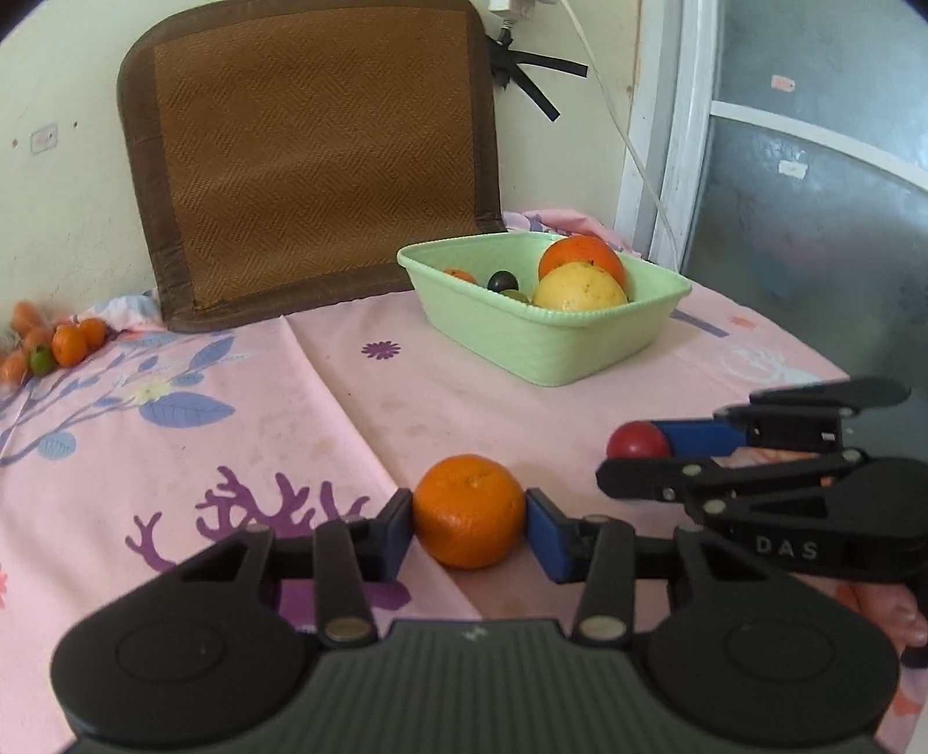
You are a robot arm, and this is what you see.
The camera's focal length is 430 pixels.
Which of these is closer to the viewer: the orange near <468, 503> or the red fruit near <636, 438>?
The orange.
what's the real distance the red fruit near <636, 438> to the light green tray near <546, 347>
About 7.2 centimetres.
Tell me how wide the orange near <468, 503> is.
About 3.7 centimetres.
